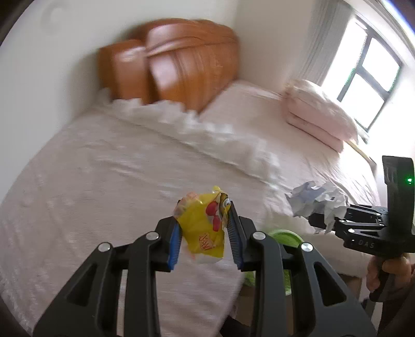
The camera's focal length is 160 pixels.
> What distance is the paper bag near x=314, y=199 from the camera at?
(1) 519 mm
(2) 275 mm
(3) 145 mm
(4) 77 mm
3
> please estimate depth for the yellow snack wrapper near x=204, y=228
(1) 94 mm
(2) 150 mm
1
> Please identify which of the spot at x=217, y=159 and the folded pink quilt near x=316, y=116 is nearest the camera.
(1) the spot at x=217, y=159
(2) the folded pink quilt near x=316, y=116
1
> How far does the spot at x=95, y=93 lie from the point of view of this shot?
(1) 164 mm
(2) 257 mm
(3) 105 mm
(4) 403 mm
4
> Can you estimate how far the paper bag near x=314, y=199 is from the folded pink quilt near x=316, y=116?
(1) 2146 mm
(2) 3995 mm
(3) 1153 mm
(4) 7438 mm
3
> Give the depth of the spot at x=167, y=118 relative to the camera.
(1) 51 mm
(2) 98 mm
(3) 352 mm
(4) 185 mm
3
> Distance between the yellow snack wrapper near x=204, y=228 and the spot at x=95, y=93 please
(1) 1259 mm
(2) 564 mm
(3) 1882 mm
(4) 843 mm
2
